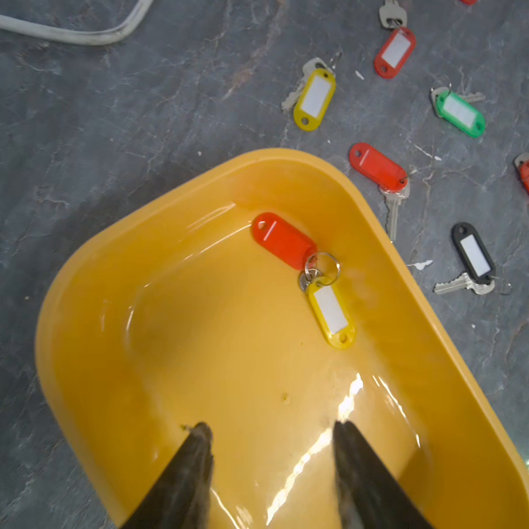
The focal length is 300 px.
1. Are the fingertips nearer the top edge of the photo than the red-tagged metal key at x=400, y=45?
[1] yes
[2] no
[2]
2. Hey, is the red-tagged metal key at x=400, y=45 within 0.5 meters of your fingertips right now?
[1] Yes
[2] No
[1]
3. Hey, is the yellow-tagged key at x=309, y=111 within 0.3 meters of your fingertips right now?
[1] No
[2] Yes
[2]
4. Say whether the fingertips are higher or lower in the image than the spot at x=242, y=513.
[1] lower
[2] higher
[2]
